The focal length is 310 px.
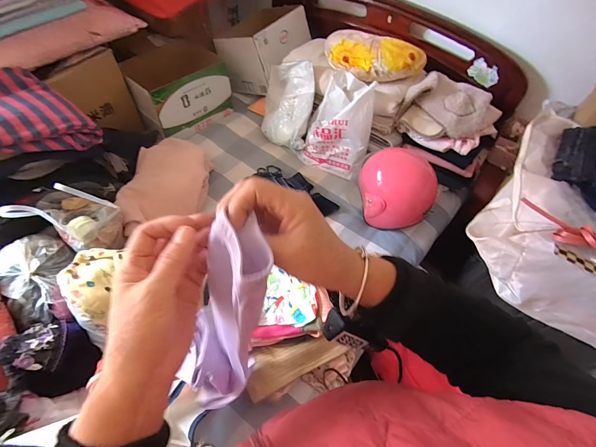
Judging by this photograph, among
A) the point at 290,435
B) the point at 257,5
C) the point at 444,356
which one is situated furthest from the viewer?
the point at 257,5

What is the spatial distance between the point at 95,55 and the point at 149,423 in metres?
1.177

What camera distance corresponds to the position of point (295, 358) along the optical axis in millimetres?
749

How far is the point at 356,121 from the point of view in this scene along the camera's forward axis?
1.053 metres

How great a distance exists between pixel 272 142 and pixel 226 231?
3.652 feet

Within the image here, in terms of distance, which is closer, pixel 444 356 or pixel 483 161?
pixel 444 356

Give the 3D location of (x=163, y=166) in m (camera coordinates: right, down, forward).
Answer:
(-0.460, -0.196, 1.046)

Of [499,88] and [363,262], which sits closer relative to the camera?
[363,262]

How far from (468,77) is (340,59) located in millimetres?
523

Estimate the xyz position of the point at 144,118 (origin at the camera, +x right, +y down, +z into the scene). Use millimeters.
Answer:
(-621, -426, 1236)

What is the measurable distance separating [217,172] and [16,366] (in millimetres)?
776

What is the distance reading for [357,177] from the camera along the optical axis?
108.1 centimetres

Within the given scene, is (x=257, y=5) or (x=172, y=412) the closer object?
(x=172, y=412)

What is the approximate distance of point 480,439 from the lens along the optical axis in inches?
7.09

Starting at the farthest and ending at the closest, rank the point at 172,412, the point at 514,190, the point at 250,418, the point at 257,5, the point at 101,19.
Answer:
the point at 257,5 > the point at 101,19 > the point at 514,190 > the point at 250,418 > the point at 172,412

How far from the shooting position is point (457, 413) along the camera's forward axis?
203 mm

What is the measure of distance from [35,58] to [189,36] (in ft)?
2.116

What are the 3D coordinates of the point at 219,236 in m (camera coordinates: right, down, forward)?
(-0.065, 0.011, 0.250)

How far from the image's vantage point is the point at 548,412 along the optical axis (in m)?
0.181

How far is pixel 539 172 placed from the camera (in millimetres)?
845

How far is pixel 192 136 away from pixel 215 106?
0.531ft

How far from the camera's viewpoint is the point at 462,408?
0.206 meters

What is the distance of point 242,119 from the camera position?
1.368 meters
